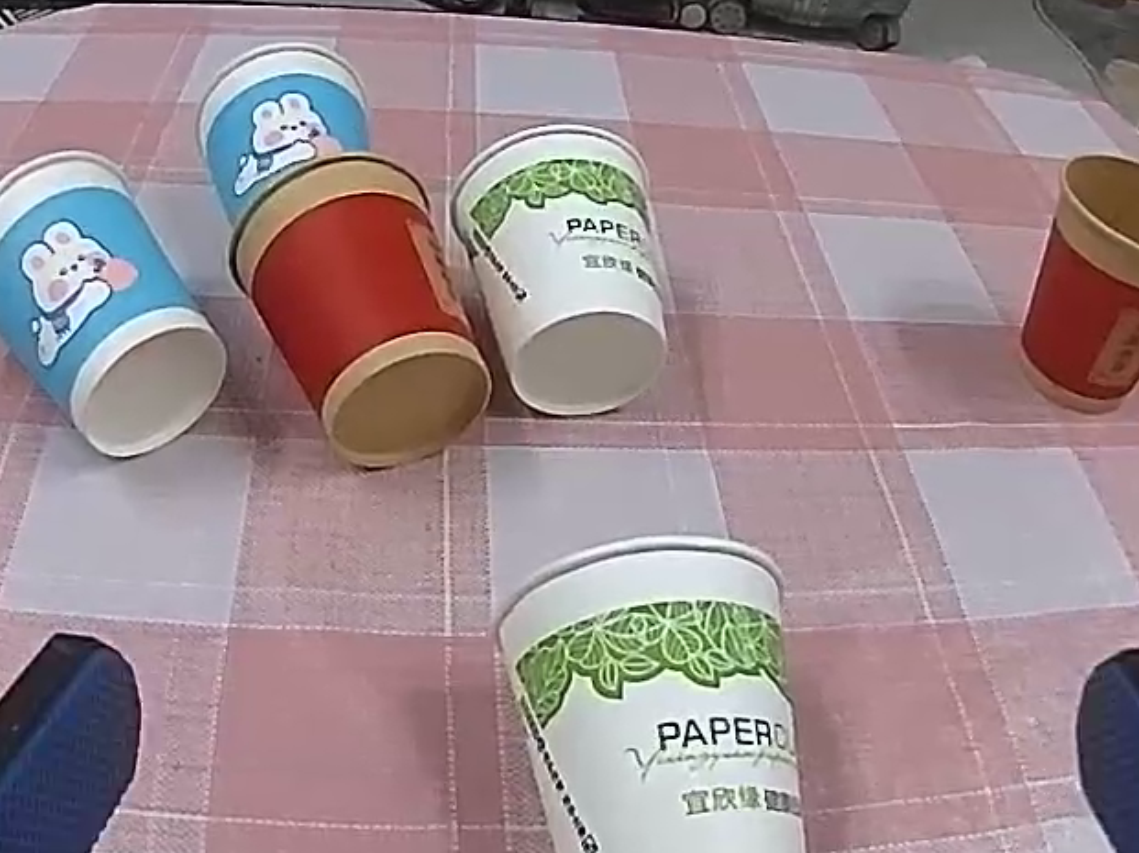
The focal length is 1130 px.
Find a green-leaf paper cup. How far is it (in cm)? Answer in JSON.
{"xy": [650, 655], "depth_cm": 24.7}
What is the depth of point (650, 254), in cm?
39.8
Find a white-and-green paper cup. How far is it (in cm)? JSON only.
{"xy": [547, 208], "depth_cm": 38.9}
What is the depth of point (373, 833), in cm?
26.5
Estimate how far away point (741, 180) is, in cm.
53.6
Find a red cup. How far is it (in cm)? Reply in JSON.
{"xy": [334, 257], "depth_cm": 35.3}
